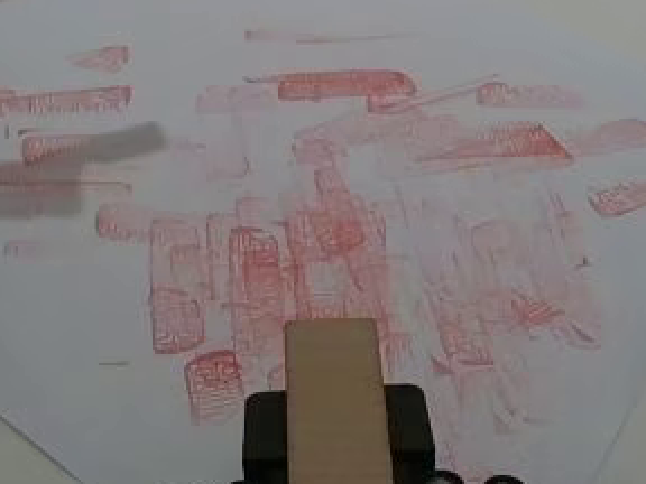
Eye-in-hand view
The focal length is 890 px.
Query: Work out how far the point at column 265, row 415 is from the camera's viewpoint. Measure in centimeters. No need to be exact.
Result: Around 16cm.
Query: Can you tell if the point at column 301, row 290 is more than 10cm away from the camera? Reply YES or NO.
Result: YES.
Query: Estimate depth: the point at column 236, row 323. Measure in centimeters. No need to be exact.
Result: Around 21cm.
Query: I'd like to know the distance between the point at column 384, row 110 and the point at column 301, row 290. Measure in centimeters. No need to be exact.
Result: Around 7cm.
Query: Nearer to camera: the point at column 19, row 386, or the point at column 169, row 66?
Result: The point at column 19, row 386.
